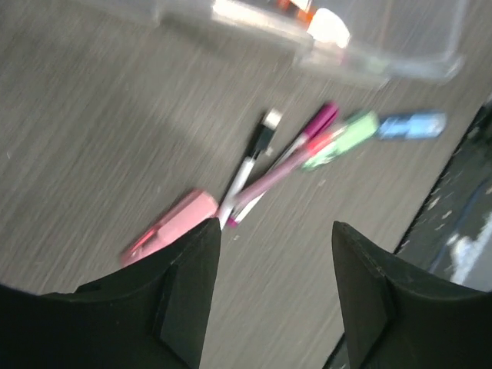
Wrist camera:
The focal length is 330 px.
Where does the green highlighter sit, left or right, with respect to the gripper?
right
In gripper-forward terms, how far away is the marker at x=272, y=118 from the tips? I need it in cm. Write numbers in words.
fourteen centimetres
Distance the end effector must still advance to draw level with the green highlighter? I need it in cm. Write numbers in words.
sixteen centimetres
